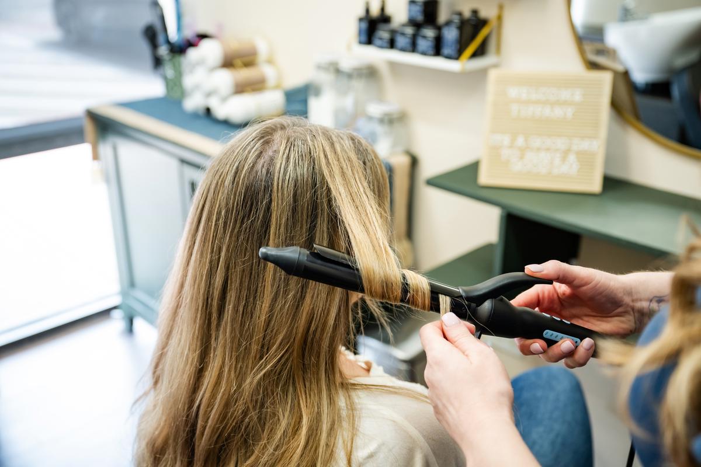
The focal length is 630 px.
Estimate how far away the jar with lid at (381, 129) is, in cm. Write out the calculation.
Edges: (382, 101), (382, 157)
Real span ≈ 18.6 cm
Span in pixels = 157 − 101 = 56 px
Depth = focal length × real span / span in pixels = 630 × 18.6 / 56 = 209.2 cm
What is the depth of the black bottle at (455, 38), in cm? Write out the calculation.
Edges: (458, 11), (451, 59)
Real span ≈ 13.5 cm
Span in pixels = √((458 − 451)² + (59 − 11)²) = 49 px
Depth = focal length × real span / span in pixels = 630 × 13.5 / 49 = 173.6 cm
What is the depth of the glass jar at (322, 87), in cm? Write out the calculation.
Edges: (326, 56), (324, 126)
Real span ≈ 24.3 cm
Span in pixels = √((326 − 324)² + (126 − 56)²) = 70 px
Depth = focal length × real span / span in pixels = 630 × 24.3 / 70 = 218.7 cm
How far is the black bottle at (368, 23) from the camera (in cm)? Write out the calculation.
Edges: (368, 1), (366, 44)
Real span ≈ 13.5 cm
Span in pixels = √((368 − 366)² + (44 − 1)²) = 43 px
Depth = focal length × real span / span in pixels = 630 × 13.5 / 43 = 197.8 cm
